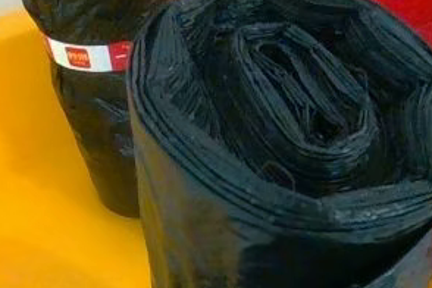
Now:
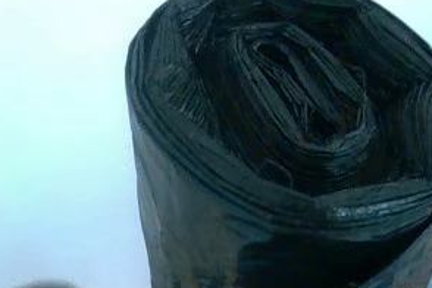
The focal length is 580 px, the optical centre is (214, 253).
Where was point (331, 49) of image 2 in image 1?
on the gripper
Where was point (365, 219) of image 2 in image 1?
on the gripper
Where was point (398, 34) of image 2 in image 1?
on the gripper
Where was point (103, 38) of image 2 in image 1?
out of view
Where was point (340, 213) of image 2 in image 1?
on the gripper
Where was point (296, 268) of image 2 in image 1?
on the gripper
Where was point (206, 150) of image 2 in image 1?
on the gripper
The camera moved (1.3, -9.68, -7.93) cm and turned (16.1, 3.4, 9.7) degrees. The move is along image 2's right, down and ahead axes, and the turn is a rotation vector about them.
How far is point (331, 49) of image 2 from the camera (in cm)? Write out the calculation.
Match in image 1: it moves with the camera, so can't triangulate
Estimated depth ≈ 9.4 cm
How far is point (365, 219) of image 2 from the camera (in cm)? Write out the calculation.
Match in image 1: it moves with the camera, so can't triangulate
Estimated depth ≈ 7.1 cm
